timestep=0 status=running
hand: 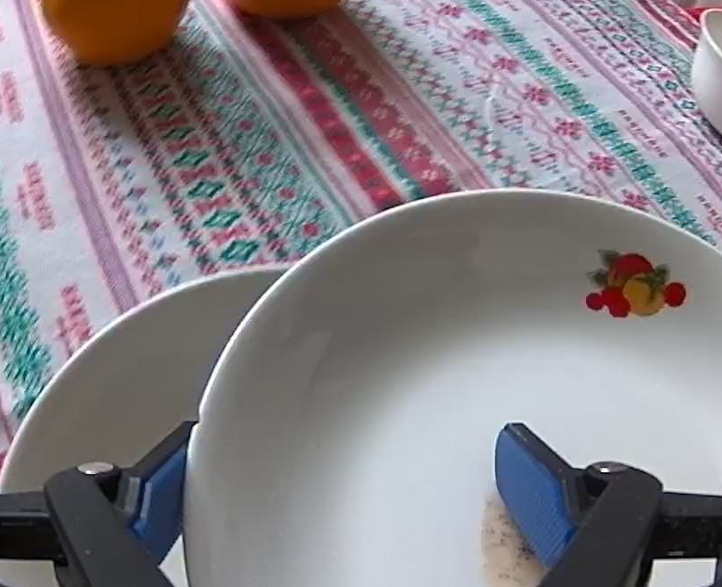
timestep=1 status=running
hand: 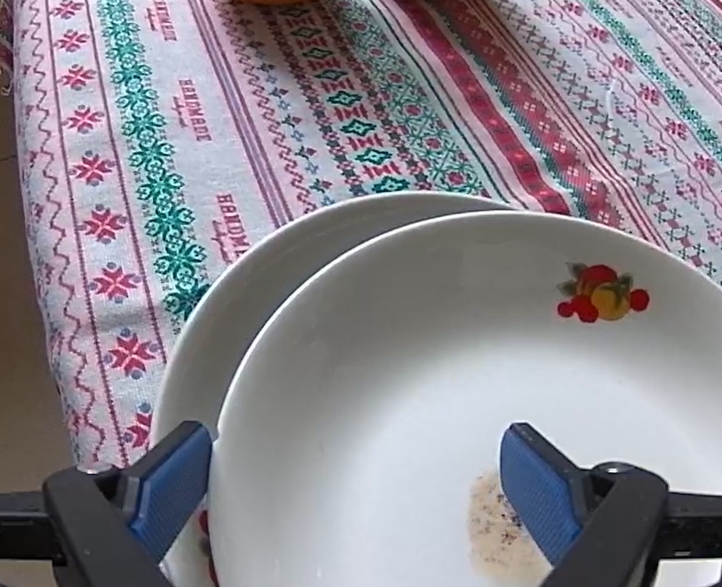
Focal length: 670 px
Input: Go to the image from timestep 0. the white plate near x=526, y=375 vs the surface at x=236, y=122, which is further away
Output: The surface at x=236, y=122 is further.
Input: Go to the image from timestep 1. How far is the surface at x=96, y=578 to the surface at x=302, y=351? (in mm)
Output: That's roughly 97 mm.
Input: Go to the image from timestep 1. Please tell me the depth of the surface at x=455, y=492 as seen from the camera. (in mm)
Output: It's about 169 mm away.
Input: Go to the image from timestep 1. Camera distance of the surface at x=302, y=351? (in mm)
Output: It's about 162 mm away.
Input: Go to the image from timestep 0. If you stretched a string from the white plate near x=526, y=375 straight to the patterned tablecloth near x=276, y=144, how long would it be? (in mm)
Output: About 171 mm, straight-line.
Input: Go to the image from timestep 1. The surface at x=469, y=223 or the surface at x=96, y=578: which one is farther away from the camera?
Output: It's the surface at x=469, y=223.
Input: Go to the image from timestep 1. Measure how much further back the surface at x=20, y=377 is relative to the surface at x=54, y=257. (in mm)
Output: Something like 530 mm.
